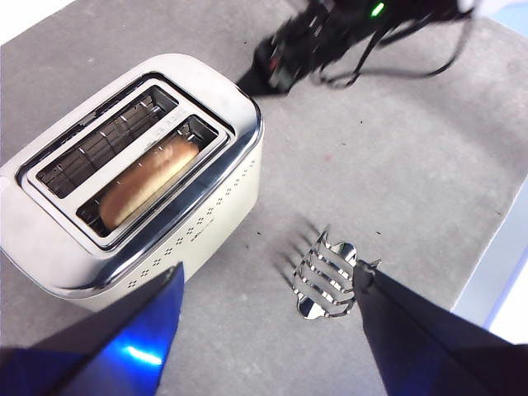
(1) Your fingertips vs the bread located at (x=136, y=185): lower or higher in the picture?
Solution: lower
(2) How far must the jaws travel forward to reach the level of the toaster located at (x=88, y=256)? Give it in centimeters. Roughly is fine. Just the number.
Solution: 15
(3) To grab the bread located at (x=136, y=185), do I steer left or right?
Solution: left
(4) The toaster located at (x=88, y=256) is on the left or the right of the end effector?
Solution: left
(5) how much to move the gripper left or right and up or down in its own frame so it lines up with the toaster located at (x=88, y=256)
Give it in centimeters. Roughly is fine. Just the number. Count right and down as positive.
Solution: -15, 8
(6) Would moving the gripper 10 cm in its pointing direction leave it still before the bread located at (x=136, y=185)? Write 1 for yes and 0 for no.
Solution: 1
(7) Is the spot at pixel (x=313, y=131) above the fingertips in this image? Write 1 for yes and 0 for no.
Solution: 1
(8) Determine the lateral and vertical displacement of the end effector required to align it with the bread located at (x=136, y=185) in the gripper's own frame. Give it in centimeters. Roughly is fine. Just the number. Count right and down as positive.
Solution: -11, 3
